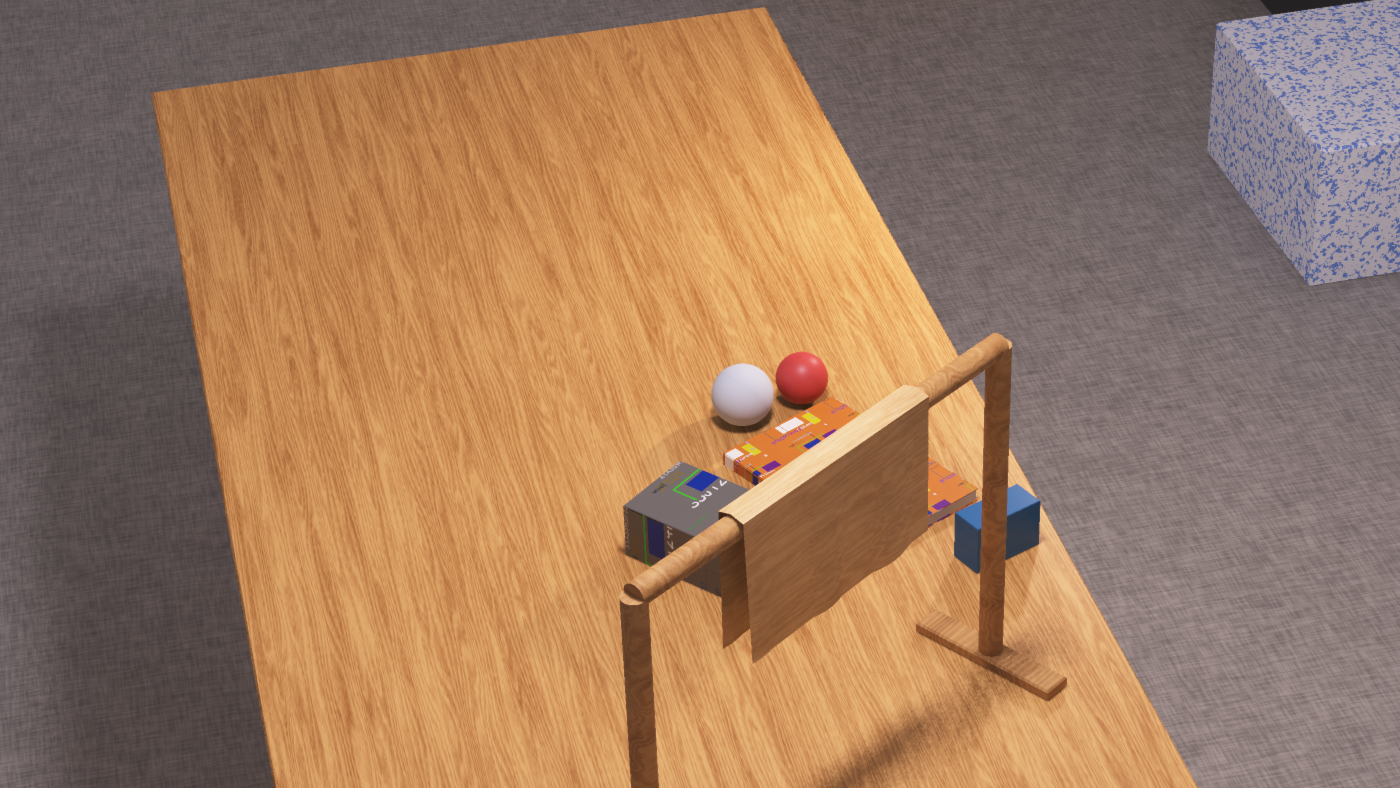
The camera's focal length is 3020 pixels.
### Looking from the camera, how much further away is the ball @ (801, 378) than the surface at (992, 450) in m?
I'd say 0.48 meters.

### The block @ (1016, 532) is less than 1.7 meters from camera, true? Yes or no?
No

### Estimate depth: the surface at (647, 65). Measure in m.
Roughly 3.90 meters.

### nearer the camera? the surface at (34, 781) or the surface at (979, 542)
The surface at (979, 542), by the look of it.

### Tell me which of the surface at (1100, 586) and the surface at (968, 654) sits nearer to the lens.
That's the surface at (968, 654).

